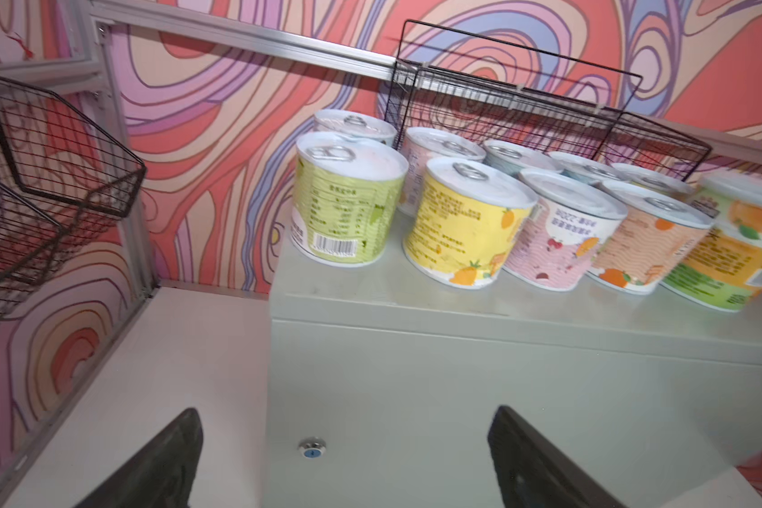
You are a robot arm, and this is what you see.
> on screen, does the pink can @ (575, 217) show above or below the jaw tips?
In the photo, the pink can @ (575, 217) is above the jaw tips.
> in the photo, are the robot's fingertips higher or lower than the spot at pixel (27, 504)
The robot's fingertips are higher in the photo.
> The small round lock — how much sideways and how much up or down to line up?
Shift 3 cm left and 18 cm down.
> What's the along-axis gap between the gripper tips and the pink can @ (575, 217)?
Looks like 13 cm.
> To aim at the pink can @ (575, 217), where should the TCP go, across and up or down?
I'd say 16 cm right and 2 cm up.
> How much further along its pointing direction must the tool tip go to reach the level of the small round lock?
11 cm along the approach axis.
